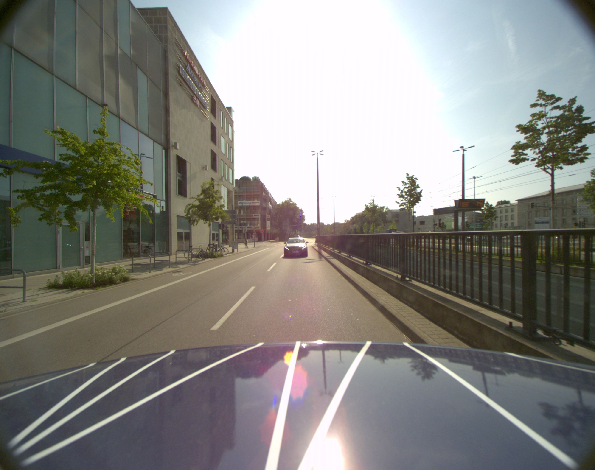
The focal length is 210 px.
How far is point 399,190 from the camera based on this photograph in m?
18.4

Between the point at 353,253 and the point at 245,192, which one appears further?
the point at 245,192

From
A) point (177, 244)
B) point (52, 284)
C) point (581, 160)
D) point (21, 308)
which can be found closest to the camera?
point (21, 308)

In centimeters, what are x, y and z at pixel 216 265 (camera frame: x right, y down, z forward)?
(-528, 180, 1347)

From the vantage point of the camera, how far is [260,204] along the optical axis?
233ft

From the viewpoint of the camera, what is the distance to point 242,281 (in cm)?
808

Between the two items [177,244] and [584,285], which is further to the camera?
[177,244]

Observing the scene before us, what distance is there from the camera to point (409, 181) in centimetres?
1765

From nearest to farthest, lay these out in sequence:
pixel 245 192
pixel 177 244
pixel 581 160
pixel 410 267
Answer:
1. pixel 410 267
2. pixel 581 160
3. pixel 177 244
4. pixel 245 192

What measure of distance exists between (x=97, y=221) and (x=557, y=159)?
21.4m

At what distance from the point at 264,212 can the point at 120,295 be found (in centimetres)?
6898

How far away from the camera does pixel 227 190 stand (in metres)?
33.0

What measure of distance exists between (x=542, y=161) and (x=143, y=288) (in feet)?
49.1

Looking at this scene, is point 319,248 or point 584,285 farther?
point 319,248

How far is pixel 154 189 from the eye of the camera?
1617 cm

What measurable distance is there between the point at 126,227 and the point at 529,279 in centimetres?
2510

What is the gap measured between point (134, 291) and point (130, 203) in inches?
151

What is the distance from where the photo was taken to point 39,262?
29.7ft

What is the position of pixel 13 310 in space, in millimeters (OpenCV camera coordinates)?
(-7188, 1850, 5262)

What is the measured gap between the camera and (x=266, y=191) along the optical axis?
79131 millimetres

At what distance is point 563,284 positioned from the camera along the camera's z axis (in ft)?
20.2

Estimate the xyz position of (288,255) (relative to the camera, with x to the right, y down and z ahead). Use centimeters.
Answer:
(-72, 131, 1550)

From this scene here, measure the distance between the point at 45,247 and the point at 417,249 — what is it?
14.5 meters
